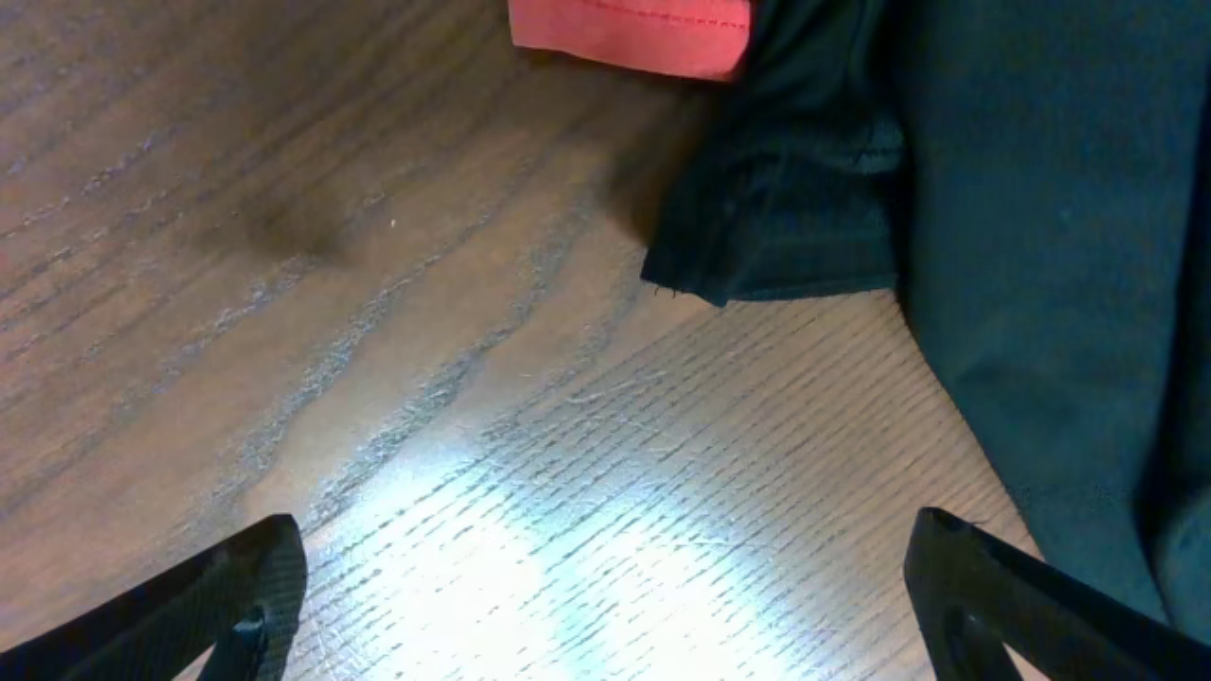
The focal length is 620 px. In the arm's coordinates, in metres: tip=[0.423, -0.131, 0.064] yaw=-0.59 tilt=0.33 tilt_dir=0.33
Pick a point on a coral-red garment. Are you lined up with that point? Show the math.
Coral-red garment: pixel (666, 36)
Spot straight below the gripper: (546, 419)
Gap right in the image ≈ 0.028 m
Gap up in the image ≈ 0.095 m
Image right, in the arm's axes = (cos(yaw), sin(yaw)) = (cos(-0.59), sin(-0.59)) = (0.831, -0.556)
Image up, in the arm's axes = (-sin(yaw), cos(yaw)) = (0.556, 0.831)
Move = gap right × image right + gap up × image up = 0.028 × (0.831, -0.556) + 0.095 × (0.556, 0.831) = (0.076, 0.063) m
Target = tip + move = (0.423, -0.131) + (0.076, 0.063) = (0.499, -0.068) m
Distance to move = √(0.076² + 0.063²) = 0.099 m
Lined up (within 0.02 m)? 0.099 ≥ 0.02, so no
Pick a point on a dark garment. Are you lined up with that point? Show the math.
Dark garment: pixel (1049, 87)
Spot straight below the gripper: (546, 419)
Gap right in the image ≈ 0.116 m
Gap up in the image ≈ 0.085 m
Image right, in the arm's axes = (cos(yaw), sin(yaw)) = (cos(-0.59), sin(-0.59)) = (0.831, -0.556)
Image up, in the arm's axes = (-sin(yaw), cos(yaw)) = (0.556, 0.831)
Move = gap right × image right + gap up × image up = 0.116 × (0.831, -0.556) + 0.085 × (0.556, 0.831) = (0.144, 0.006) m
Target = tip + move = (0.423, -0.131) + (0.144, 0.006) = (0.567, -0.125) m
Distance to move = √(0.144² + 0.006²) = 0.144 m
Lined up (within 0.02 m)? 0.144 ≥ 0.02, so no
